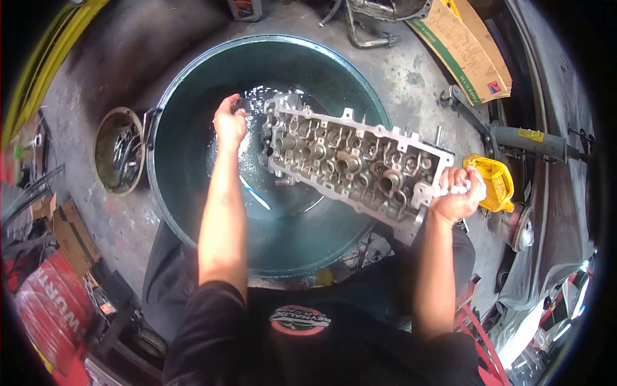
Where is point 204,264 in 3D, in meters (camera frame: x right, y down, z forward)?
(-0.160, 0.110, 0.294)

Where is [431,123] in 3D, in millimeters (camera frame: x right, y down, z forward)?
(558, -322, 659)

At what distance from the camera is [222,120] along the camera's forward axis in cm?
35.7

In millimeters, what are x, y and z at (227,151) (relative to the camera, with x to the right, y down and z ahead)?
(-140, -92, 355)

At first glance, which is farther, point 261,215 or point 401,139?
point 261,215

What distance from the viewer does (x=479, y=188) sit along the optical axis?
0.684ft

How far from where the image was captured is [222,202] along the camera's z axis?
33.0 cm

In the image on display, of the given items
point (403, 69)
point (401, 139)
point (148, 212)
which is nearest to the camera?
point (401, 139)

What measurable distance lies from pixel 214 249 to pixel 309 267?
10.10 inches

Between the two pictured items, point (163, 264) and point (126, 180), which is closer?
point (163, 264)

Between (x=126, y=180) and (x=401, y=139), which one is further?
(x=126, y=180)

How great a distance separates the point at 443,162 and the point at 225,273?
391mm

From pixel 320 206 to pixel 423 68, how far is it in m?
0.746

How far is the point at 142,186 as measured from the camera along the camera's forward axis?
2.086ft

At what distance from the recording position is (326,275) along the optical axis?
2.317 feet

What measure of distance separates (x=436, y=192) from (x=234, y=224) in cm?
35.9

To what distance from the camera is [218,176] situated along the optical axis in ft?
1.138

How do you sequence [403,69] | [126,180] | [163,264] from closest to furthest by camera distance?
[163,264]
[126,180]
[403,69]

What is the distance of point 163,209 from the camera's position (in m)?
0.393

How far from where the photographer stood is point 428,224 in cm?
29.2

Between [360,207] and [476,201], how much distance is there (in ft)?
0.741

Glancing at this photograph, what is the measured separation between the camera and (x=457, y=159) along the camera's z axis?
2.356ft

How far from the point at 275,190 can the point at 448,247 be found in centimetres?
52.7
